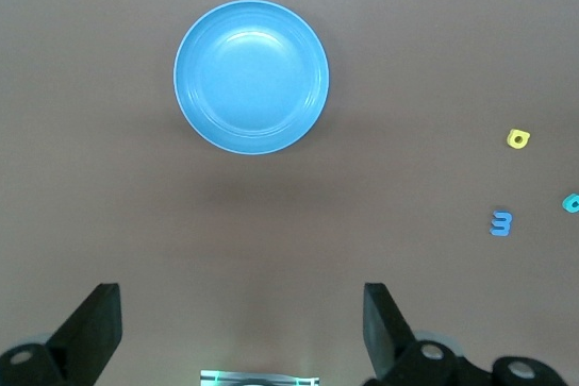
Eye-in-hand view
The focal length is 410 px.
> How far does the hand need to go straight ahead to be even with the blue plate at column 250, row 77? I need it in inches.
15.4
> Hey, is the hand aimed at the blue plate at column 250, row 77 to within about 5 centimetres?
no
